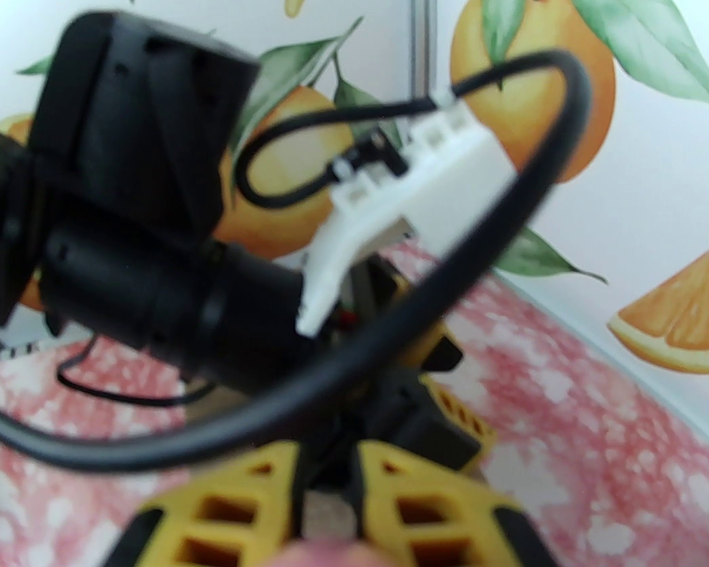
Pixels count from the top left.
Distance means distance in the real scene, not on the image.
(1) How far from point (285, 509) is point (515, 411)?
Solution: 39.8 cm
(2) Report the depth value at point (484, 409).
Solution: 42.0 cm
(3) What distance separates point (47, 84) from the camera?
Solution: 10.6 cm
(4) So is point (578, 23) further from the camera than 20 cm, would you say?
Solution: yes
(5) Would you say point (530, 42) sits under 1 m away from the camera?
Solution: yes
